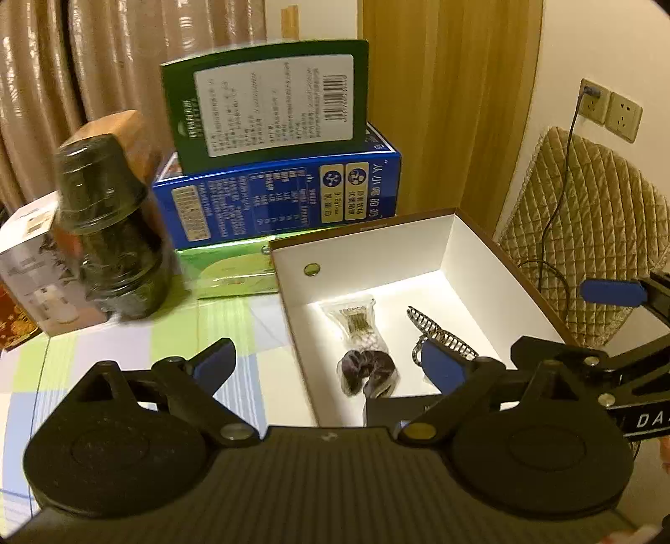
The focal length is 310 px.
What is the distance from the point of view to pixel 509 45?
0.48 m

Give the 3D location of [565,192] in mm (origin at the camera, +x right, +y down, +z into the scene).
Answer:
(542, -174, 555)

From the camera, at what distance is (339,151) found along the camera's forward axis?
1.054 ft

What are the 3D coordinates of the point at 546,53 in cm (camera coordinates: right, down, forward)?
(53.4, -52.9, 49.2)

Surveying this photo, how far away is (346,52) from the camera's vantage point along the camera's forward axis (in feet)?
0.81

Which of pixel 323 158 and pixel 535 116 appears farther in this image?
pixel 535 116

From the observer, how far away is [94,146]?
240 millimetres

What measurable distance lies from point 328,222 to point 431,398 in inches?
9.02

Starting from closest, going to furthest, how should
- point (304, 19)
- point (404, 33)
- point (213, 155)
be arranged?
point (213, 155), point (404, 33), point (304, 19)

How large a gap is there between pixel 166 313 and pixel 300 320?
0.649 feet

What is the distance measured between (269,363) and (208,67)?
0.33 metres

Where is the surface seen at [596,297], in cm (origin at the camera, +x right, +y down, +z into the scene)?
(19.6, 2.1, 16.7)

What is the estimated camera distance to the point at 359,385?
30.5 cm

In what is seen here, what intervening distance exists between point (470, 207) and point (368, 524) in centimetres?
84.7

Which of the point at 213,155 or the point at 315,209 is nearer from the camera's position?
the point at 213,155

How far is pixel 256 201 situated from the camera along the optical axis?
33.5 cm

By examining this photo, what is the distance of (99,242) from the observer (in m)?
0.30

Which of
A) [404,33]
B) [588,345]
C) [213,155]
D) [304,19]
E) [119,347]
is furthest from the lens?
[304,19]

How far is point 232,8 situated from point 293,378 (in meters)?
1.27

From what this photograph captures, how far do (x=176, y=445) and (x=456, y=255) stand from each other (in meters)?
0.41

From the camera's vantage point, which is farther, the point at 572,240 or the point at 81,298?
the point at 572,240

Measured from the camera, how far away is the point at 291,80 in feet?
0.84

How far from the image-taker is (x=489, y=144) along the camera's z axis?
0.65 meters
